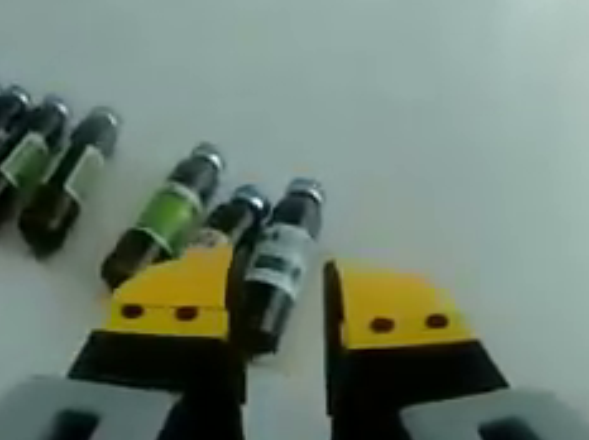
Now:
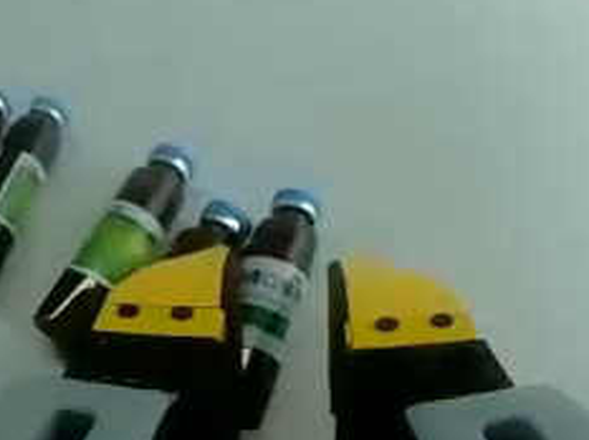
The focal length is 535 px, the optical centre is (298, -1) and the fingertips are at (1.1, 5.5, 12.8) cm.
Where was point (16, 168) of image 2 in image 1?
[85, 156]
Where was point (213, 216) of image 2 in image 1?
[243, 195]
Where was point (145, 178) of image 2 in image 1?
[189, 167]
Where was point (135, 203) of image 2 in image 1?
[182, 183]
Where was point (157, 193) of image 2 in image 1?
[199, 178]
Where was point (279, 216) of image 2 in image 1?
[294, 197]
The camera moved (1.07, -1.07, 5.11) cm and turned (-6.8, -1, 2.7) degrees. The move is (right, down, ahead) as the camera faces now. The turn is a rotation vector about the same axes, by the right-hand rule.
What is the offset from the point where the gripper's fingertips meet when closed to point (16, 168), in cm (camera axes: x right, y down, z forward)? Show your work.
Match in image 1: (85, 156)
Lens distortion: too large to triangulate
Depth by eye ≈ 14.2 cm
Right of the camera ≈ -8.7 cm
Down from the camera ≈ 5.2 cm
From the fingertips = (right, down, depth) − fingertips = (-8.7, 5.2, 14.2) − (1.1, 5.5, 12.8) = (-9.8, -0.3, 1.4) cm
Is that point where the fingertips would close? no
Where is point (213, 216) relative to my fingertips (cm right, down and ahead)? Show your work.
Match in image 1: (243, 195)
Lens distortion: large, but it has little effect on this depth
Without the rotation = (243, 195) rotated by (6.8, 1, -2.7) degrees = (262, 127)
Shift in y = 127 − 216 = -89 px
Pixels from centre = 127 − (-1) = 128 px
Depth = (focal length × move down − pixels from centre × move ahead) ÷ shift = (535 × (-1.07) − 128 × 5.11) ÷ (-89) = (-572.45 − 654.08) ÷ (-89) = -1226.53 ÷ (-89) = 13.8 cm
Right of the camera ≈ -2.4 cm
Down from the camera ≈ 6.0 cm
From the fingertips = (right, down, depth) − fingertips = (-2.4, 6.0, 13.8) − (1.1, 5.5, 12.8) = (-3.5, 0.5, 1.0) cm
Is that point where the fingertips would close? maybe
